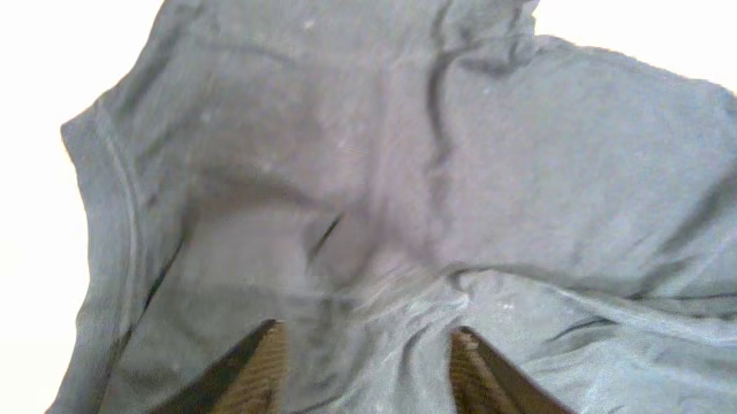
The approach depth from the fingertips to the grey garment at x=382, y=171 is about 0.124 meters.
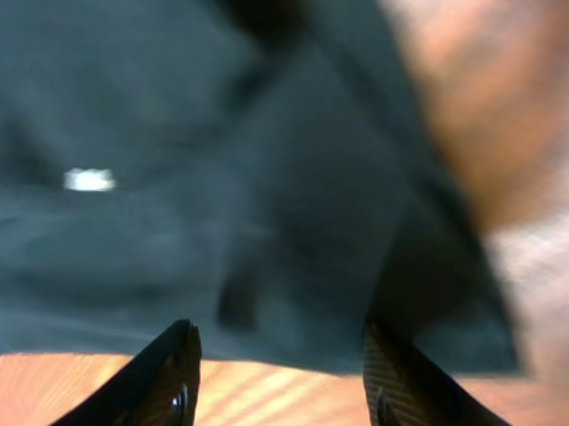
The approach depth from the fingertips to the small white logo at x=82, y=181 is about 0.045 meters.
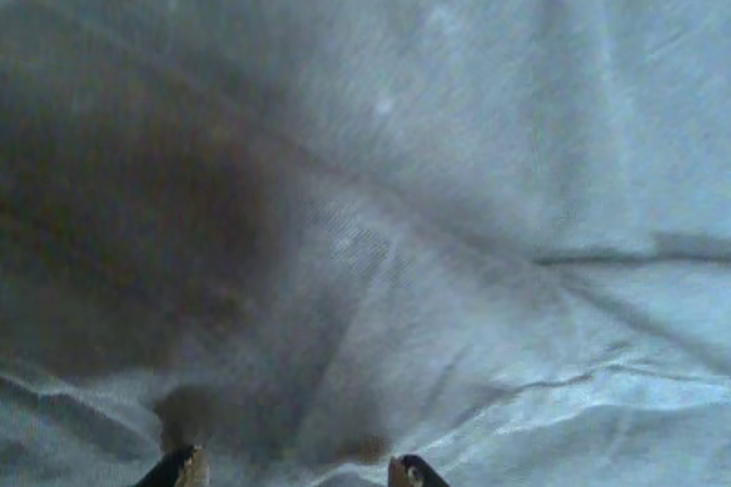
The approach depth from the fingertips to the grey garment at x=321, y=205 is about 0.042 meters.
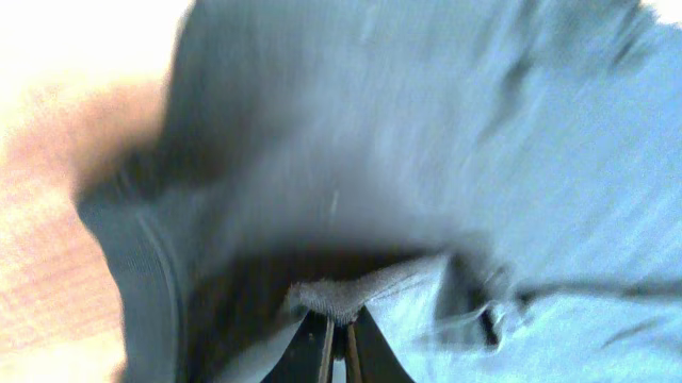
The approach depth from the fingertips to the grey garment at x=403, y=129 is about 0.076 meters.
